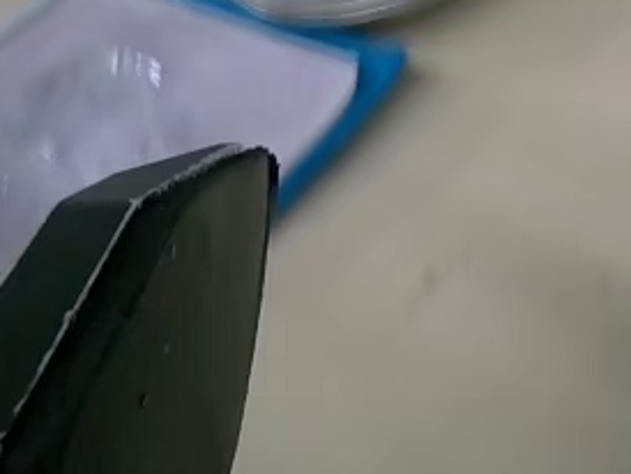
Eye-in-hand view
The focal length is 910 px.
which of the spot at (341, 178) and the spot at (261, 12) does the camera see from farther away

the spot at (261, 12)

Report the point-to-point distance between the spot at (261, 12) and the spot at (429, 60).

6.4 cm

How much distance separates the camera from the spot at (450, 286)?

21.0 cm

How far from the camera would you say the spot at (429, 60) is?

27.6 cm

